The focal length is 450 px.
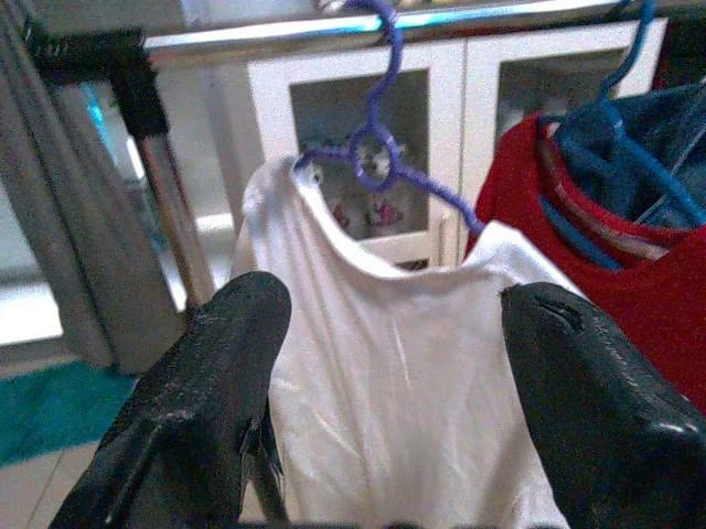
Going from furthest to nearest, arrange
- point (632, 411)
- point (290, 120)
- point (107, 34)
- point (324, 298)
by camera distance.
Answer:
point (290, 120) > point (324, 298) > point (107, 34) > point (632, 411)

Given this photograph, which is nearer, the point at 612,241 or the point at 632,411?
the point at 632,411

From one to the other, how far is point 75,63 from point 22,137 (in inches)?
33.34

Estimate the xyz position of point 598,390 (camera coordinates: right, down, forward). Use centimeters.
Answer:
(3.6, 1.9, 6.6)

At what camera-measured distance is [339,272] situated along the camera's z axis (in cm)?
31.6

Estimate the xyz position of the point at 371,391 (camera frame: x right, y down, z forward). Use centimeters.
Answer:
(1.2, 9.8, 34.1)

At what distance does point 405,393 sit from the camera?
32.1 centimetres

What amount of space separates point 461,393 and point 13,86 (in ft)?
3.29

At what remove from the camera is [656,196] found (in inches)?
12.74

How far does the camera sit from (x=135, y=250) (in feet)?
3.33

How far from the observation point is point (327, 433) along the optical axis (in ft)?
1.25

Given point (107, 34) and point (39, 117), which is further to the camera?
point (39, 117)

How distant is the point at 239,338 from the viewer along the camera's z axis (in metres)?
0.07

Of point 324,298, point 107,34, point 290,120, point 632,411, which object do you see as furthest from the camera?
point 290,120

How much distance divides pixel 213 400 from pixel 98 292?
115.7 centimetres

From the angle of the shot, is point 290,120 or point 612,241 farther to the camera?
point 290,120

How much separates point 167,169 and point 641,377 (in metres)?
0.26

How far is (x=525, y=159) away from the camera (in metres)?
0.36

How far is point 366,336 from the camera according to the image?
32.3 centimetres

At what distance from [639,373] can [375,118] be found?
0.766 ft

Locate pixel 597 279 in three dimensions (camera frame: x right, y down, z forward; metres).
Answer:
(0.161, 0.010, 0.295)

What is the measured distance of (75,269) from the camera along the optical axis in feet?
3.35

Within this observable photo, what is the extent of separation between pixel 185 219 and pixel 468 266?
179mm
